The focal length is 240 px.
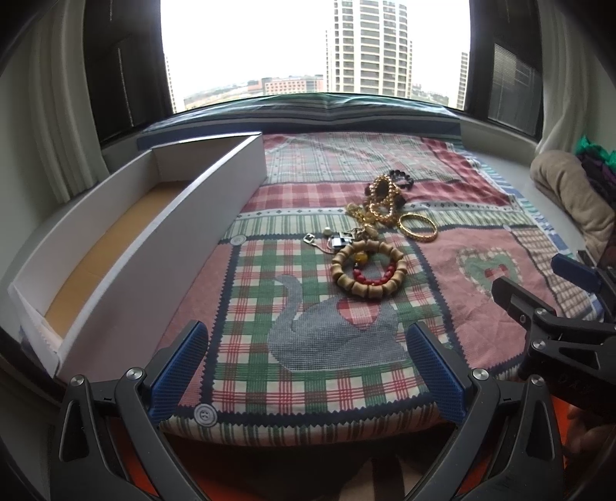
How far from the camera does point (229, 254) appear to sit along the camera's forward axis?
1.013 ft

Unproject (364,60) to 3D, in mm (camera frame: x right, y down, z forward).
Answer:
(217, -724, 646)

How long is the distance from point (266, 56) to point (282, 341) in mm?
915

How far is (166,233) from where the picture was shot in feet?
0.705

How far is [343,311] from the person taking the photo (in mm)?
238

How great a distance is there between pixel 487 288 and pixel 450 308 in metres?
0.080

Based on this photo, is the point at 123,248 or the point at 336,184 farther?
the point at 336,184

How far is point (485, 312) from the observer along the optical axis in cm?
21.8

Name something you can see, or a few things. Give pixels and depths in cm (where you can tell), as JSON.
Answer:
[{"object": "red bead strand", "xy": [379, 276]}, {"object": "dark bead bracelet", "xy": [402, 180]}, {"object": "patchwork cloth", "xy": [270, 308], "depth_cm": 24.5}]

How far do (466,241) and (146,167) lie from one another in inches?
26.56

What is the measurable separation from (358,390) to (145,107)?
3.686 ft

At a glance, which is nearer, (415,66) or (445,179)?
(445,179)

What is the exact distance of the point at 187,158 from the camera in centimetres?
45.9

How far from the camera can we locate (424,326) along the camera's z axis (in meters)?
0.098

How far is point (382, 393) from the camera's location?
0.563 feet

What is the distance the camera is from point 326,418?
6.27 inches

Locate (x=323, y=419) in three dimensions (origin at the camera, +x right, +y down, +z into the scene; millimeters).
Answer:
(14, 132, 159)

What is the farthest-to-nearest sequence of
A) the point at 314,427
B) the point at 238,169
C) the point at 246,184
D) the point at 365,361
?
the point at 246,184, the point at 238,169, the point at 365,361, the point at 314,427
